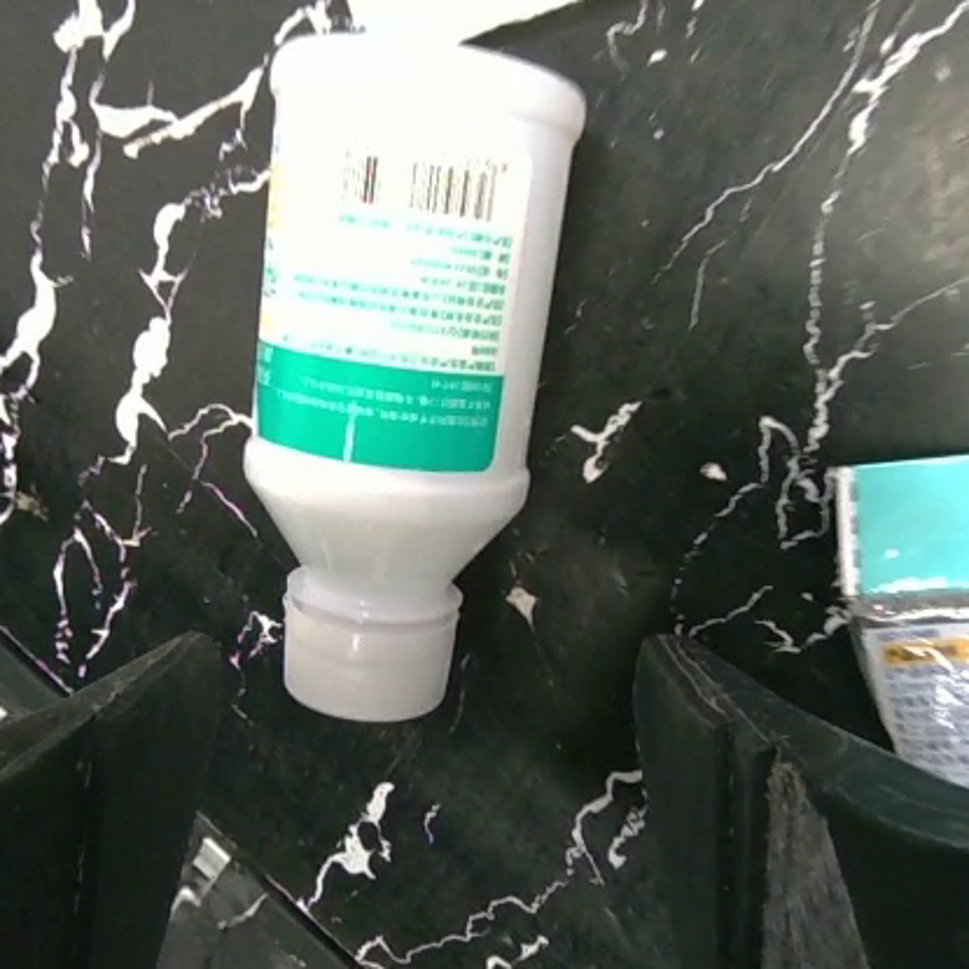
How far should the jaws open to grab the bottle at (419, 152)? around 4.1 cm
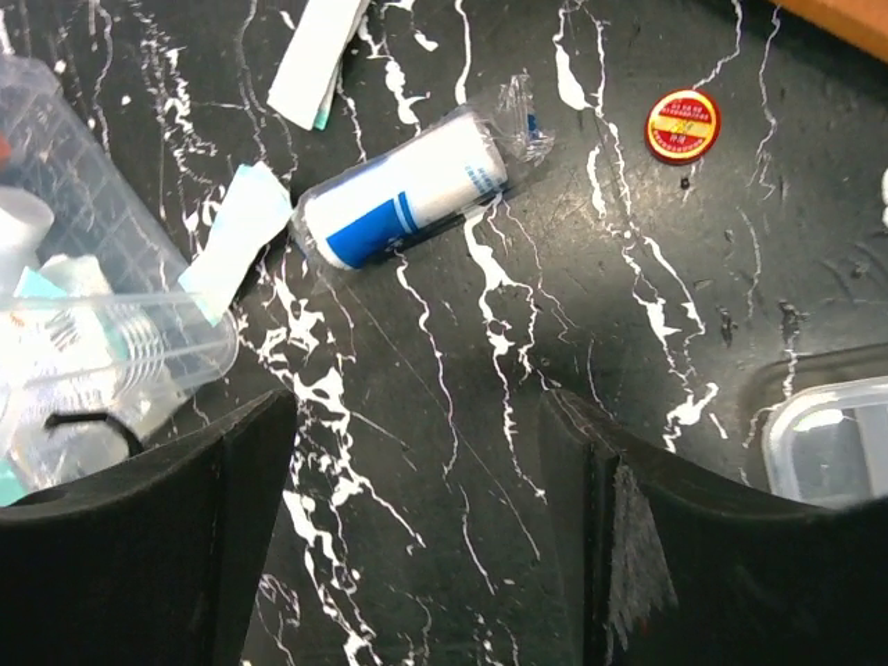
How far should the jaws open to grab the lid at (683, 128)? around 2.5 cm
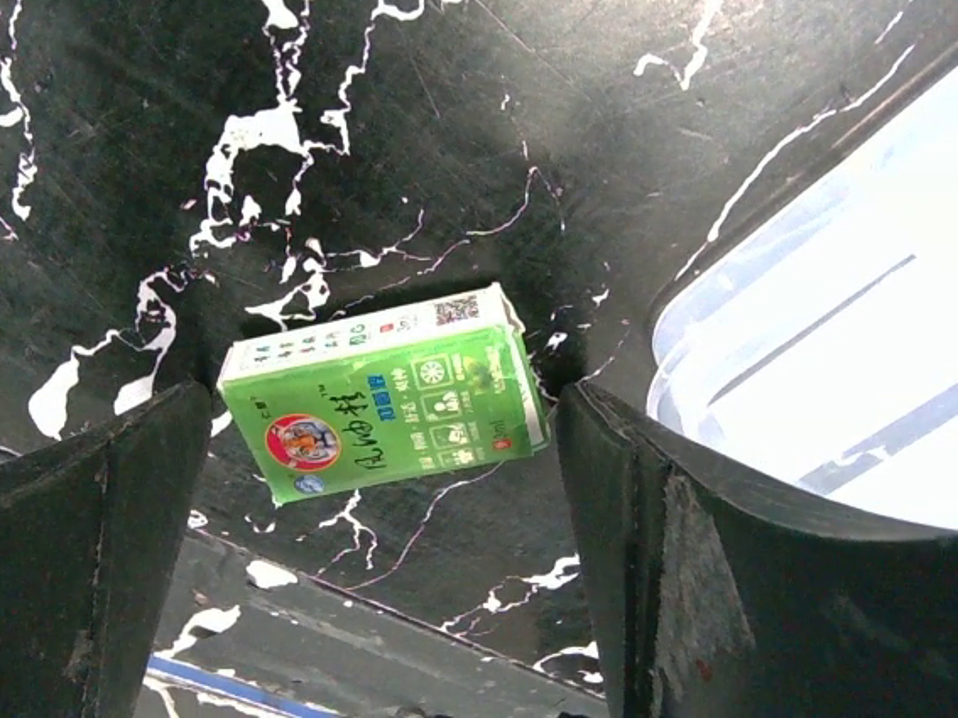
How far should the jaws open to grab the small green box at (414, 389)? around 3.5 cm
